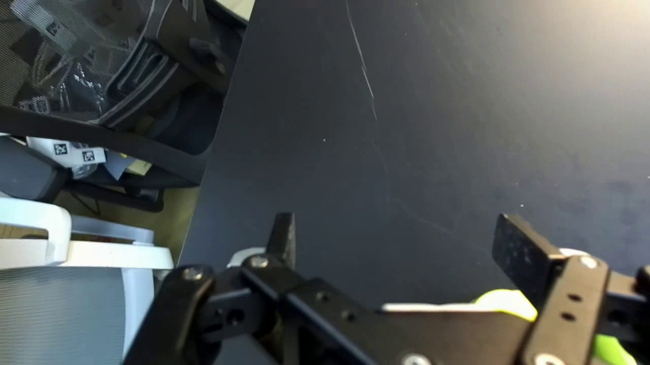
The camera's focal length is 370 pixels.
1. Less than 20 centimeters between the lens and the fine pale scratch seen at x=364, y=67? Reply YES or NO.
NO
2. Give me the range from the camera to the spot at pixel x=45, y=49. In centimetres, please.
83.4 centimeters
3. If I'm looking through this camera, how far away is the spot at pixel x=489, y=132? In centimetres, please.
32.1 centimeters
